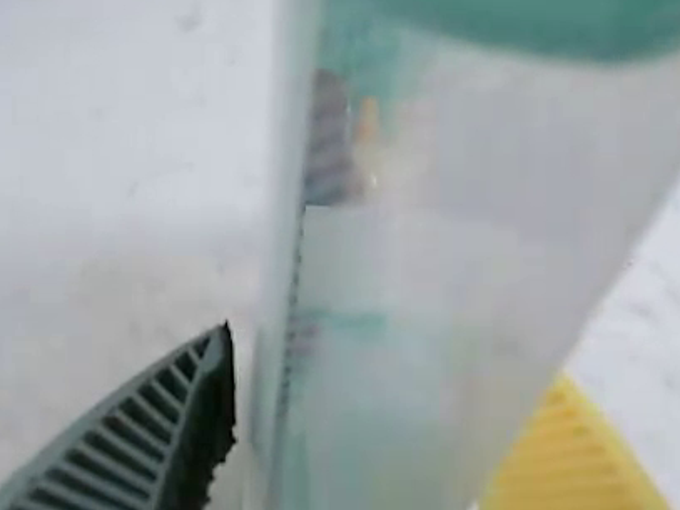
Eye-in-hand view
### What's the distance to pixel (129, 253) from the camera position in centimeters? Answer in JSON.
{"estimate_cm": 28.2}

### What distance separates pixel (109, 171) from the camera in centimeters? Answer in JSON.
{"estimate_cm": 31.0}

### How far apart are pixel (672, 403) and pixel (157, 331) in real space, point to point in centimeters? Answer in JSON.
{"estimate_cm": 16.7}

### Can you measure pixel (149, 346) to pixel (157, 142) in centimeters? Answer in JSON.
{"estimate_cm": 10.4}

### How much more distant from the viewpoint is pixel (157, 142) than pixel (149, 346) in centimeters? Answer in JSON.
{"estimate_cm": 6.5}

### I'd like to know which is nearer the camera: pixel (157, 331) or pixel (149, 69). Answer in JSON.
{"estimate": "pixel (157, 331)"}

